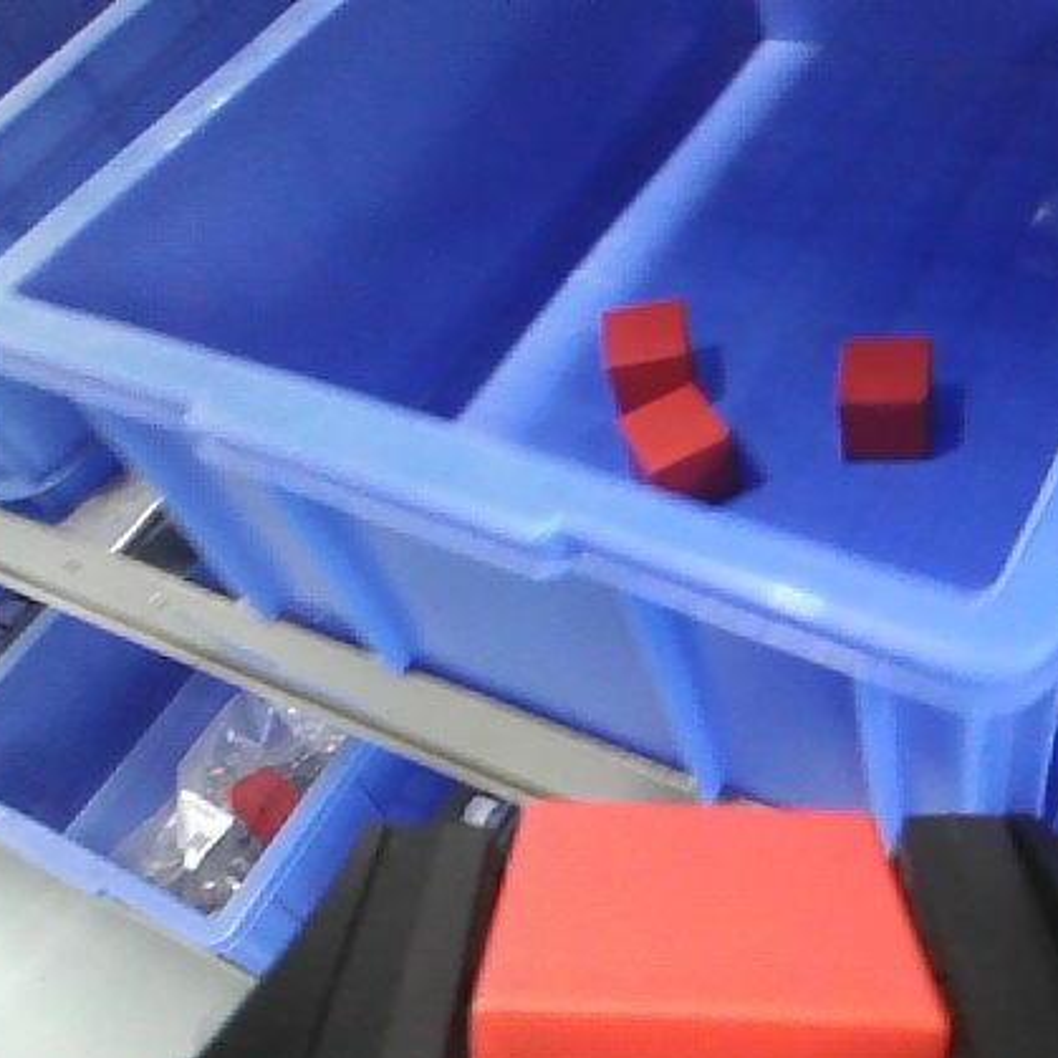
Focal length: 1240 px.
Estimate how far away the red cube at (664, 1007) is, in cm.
8.7
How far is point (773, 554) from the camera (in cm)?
28.8
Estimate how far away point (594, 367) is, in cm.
58.6
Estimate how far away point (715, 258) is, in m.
0.614
